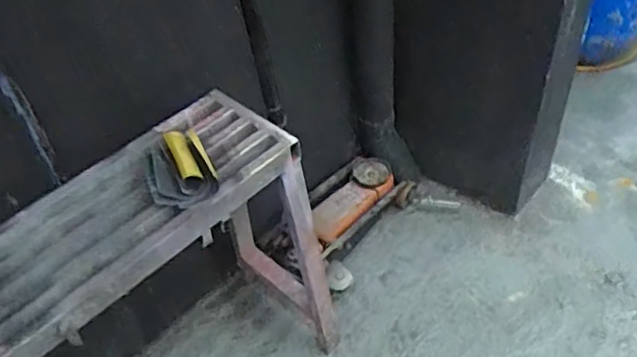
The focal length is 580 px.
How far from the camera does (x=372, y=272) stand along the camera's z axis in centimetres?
175.0

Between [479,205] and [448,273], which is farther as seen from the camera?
[479,205]

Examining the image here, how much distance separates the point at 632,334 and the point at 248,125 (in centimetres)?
114.1

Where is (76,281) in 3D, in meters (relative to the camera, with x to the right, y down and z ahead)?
(-0.389, 0.166, 0.940)

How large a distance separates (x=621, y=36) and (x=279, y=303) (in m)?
1.668

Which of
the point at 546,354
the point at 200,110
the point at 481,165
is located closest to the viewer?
the point at 200,110

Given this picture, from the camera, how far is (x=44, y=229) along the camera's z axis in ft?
3.459

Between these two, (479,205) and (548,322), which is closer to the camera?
(548,322)

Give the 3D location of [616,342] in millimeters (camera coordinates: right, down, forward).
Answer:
(766, 421, 1502)

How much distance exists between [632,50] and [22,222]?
2292 mm

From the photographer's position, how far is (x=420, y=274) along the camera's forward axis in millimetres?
1718

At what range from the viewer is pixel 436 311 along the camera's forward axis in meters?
1.627

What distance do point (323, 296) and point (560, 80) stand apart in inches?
33.46

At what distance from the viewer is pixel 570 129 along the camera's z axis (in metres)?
1.980

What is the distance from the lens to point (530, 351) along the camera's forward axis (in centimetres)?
150.2

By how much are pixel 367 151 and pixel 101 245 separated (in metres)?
1.076

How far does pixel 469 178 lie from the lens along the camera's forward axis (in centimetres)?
184.7

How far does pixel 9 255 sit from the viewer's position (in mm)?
1033

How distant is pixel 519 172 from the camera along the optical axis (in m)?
1.742

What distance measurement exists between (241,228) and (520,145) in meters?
0.828

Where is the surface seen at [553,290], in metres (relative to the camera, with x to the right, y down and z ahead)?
(0.652, 0.310, 1.617)

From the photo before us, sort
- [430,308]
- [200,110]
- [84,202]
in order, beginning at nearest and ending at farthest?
1. [84,202]
2. [200,110]
3. [430,308]
